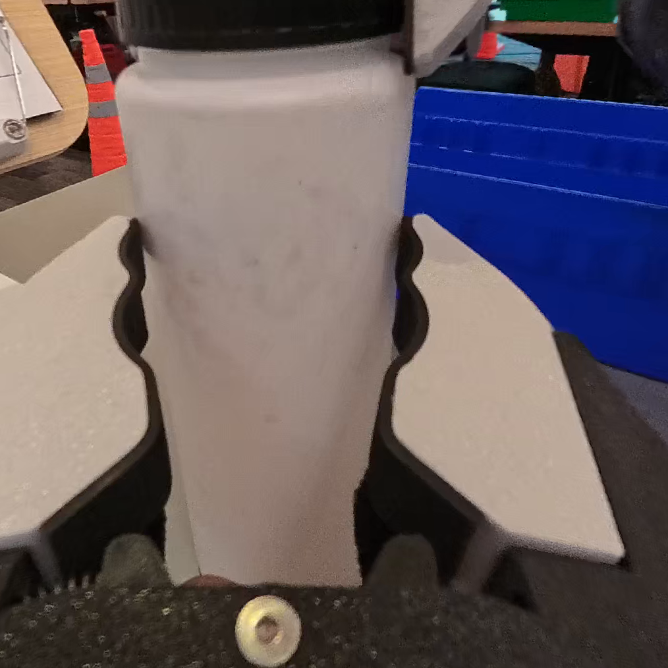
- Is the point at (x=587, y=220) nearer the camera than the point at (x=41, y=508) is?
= no
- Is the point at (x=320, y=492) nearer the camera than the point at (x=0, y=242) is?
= yes
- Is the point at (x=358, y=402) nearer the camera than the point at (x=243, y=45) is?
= no
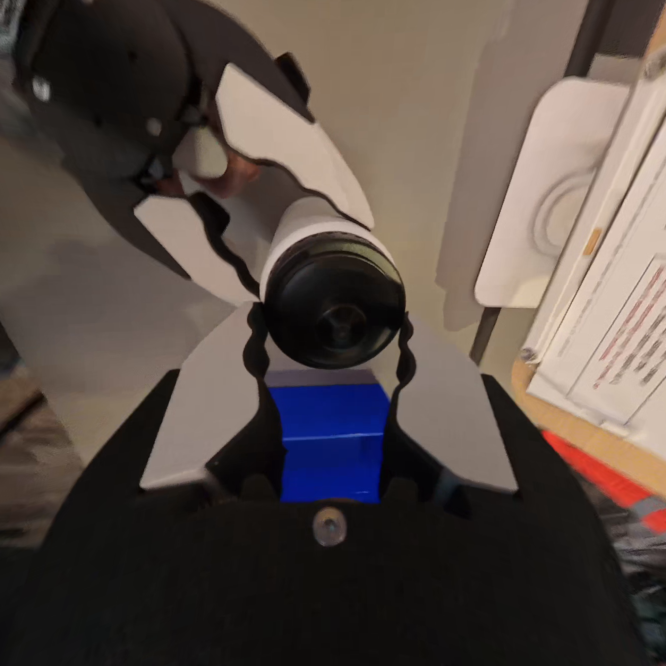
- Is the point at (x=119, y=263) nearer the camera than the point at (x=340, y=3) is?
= no
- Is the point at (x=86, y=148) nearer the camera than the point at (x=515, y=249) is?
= yes
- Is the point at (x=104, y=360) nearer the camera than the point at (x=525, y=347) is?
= no
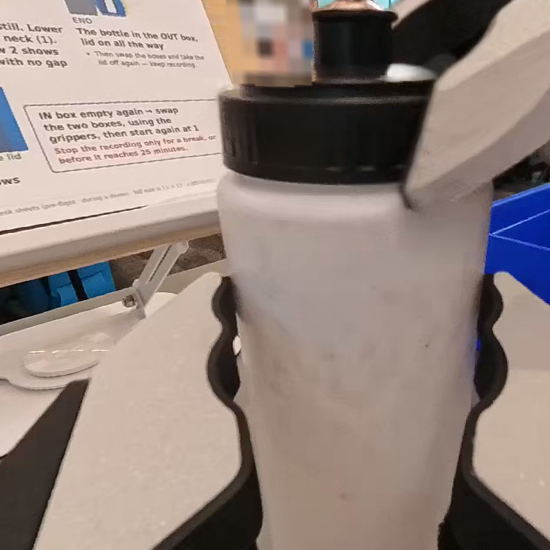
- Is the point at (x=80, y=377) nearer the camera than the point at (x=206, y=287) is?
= no
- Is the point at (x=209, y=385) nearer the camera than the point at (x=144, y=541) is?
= no
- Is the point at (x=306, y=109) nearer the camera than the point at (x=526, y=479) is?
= no
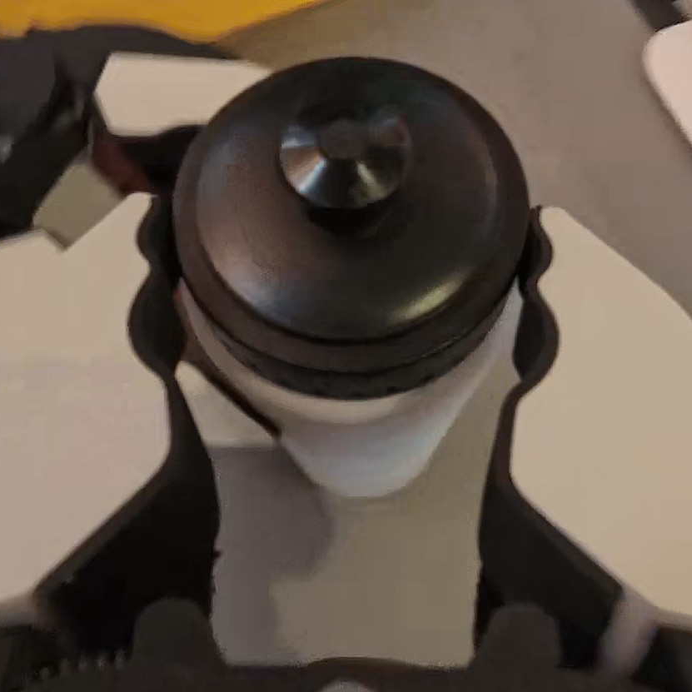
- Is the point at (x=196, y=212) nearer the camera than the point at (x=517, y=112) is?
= yes
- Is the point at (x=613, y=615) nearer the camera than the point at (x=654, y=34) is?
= yes
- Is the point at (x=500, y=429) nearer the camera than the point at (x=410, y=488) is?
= yes
